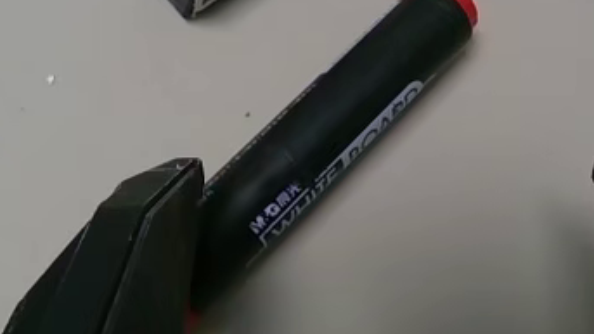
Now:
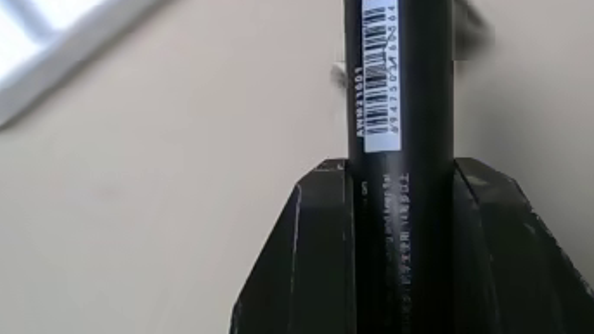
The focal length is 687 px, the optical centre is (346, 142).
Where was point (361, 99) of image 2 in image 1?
moved
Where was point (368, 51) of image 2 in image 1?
moved
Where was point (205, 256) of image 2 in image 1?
out of view
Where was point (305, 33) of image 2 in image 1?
out of view
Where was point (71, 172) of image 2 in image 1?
out of view
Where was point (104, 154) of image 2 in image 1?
out of view
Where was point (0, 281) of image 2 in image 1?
out of view
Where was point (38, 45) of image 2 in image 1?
out of view
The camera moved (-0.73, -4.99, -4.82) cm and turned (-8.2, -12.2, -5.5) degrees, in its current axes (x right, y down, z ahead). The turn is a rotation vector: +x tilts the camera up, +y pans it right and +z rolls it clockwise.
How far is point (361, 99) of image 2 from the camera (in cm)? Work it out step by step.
In image 1: it moved, so can't triangulate
Depth: about 11.7 cm
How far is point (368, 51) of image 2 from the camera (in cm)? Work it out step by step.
In image 1: it moved, so can't triangulate
Depth: about 11.7 cm
